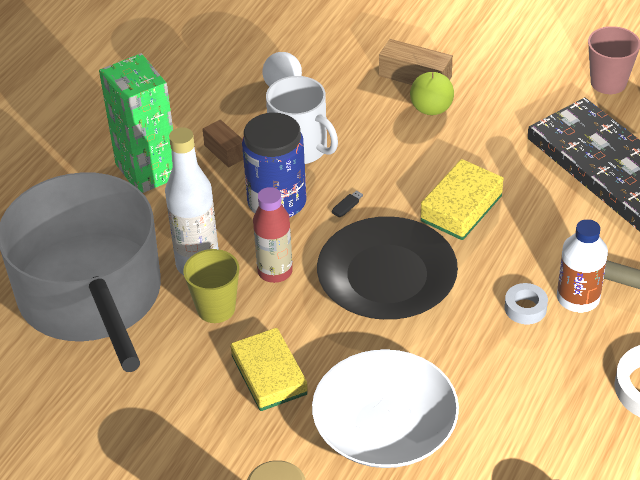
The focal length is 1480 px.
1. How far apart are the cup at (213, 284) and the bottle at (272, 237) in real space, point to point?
0.11 m
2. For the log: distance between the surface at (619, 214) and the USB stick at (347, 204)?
0.38 m
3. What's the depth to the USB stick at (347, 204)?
2.06 m
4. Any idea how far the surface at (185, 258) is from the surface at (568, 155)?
0.57 m
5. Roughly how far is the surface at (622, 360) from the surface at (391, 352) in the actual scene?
0.29 m
